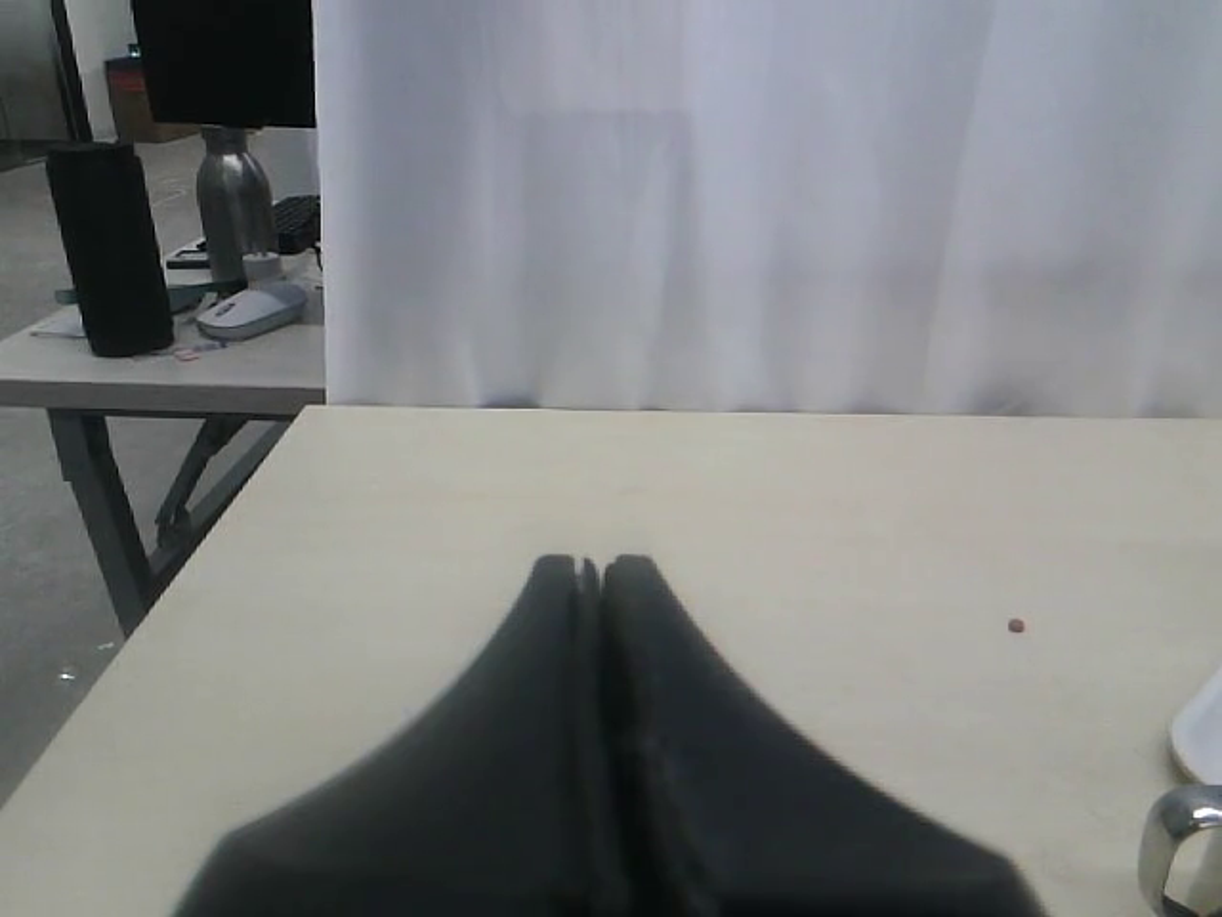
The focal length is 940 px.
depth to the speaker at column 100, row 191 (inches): 32.4
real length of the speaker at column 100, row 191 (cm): 18.8
